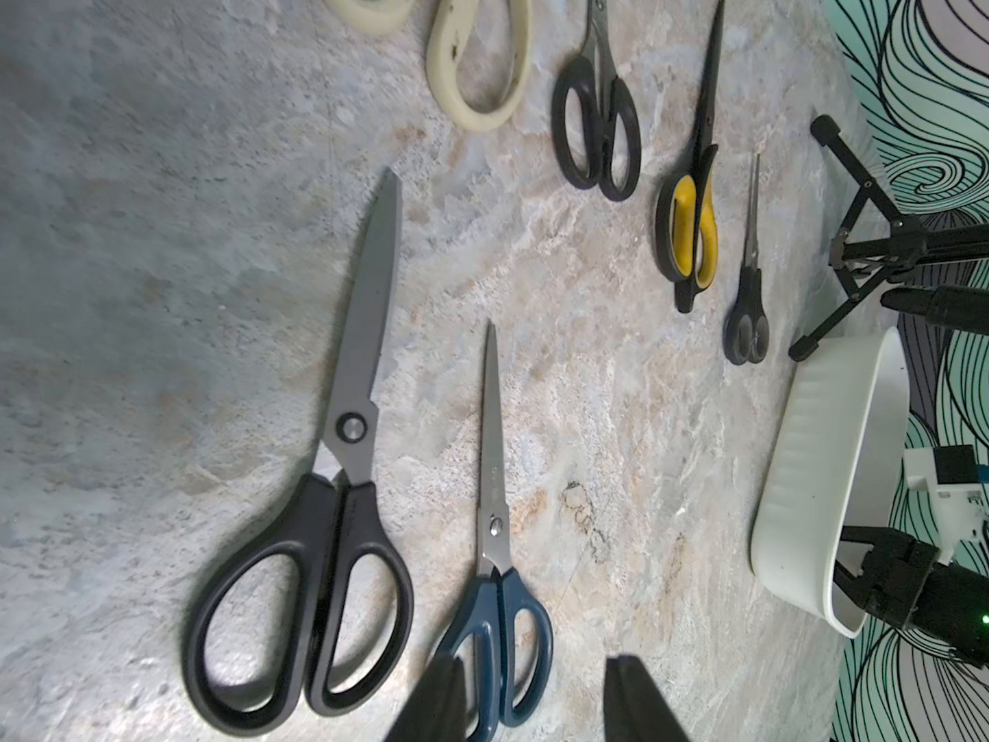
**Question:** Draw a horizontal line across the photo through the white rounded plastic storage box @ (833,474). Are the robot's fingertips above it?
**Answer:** No.

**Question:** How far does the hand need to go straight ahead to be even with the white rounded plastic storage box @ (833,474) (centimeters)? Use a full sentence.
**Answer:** Only counting the approach direction, the white rounded plastic storage box @ (833,474) is forward of the fingertip plane by 24.3 centimeters.

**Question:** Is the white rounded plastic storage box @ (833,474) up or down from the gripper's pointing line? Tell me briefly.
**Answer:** Shift down.

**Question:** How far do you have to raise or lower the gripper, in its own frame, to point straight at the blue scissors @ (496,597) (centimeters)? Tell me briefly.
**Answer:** It's 6.7 centimeters down in the gripper's frame.

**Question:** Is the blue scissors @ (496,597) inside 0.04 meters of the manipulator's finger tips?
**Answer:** No.

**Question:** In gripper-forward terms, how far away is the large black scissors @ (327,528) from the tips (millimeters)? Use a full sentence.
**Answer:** The remaining forward travel before the fingers are even with the large black scissors @ (327,528) is 54 millimeters.

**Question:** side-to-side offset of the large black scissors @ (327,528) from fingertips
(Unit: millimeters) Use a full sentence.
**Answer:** The left/right gap between the gripper fingers and the large black scissors @ (327,528) measures 66 millimeters to the left.

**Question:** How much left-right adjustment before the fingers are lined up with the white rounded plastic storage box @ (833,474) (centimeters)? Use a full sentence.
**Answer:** The arm's lateral step to align the jaws with the white rounded plastic storage box @ (833,474) is 23.7 centimeters to the right.

